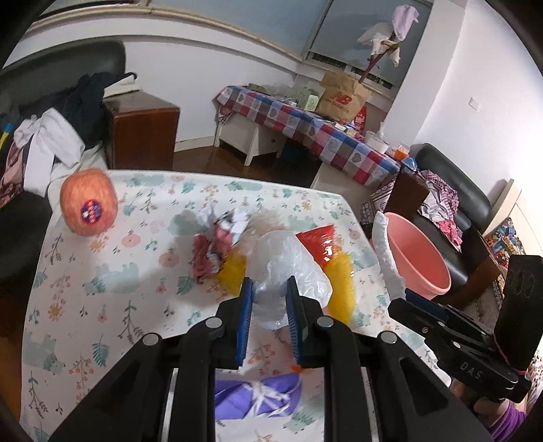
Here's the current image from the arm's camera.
(1) How far into the scene is point (240, 202), counting from the camera?
Options: 0.325 meters | 1.392 meters | 0.157 meters | 0.672 meters
Solution: 0.325 meters
(2) Estimate depth: the checked-cloth table seen at (305, 125).
Options: 0.662 meters | 1.100 meters
Solution: 1.100 meters
(3) camera to the floral tablecloth seen at (101, 306) distance pls
Options: 0.143 meters | 0.085 meters | 0.050 meters | 0.029 meters
Solution: 0.143 meters
(4) I want to know how far point (336, 240) is from the camera.
Options: 0.342 meters | 0.192 meters
Solution: 0.342 meters
